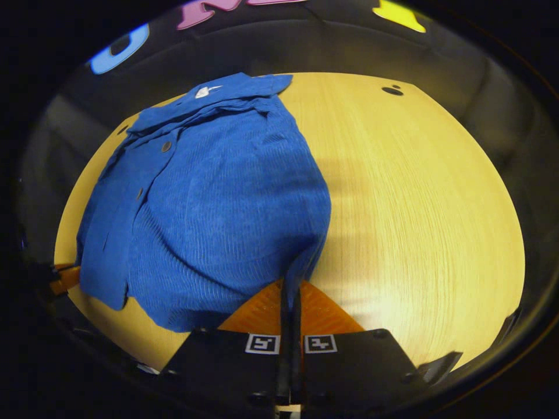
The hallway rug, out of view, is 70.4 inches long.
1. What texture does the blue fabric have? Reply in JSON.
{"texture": "ribbed, like corduroy"}
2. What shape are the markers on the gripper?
The markers on the gripper are square.
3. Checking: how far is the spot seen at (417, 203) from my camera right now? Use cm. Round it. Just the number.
16
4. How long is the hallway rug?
70.4 inches
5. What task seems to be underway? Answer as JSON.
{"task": "folding or handling a garment on a table"}
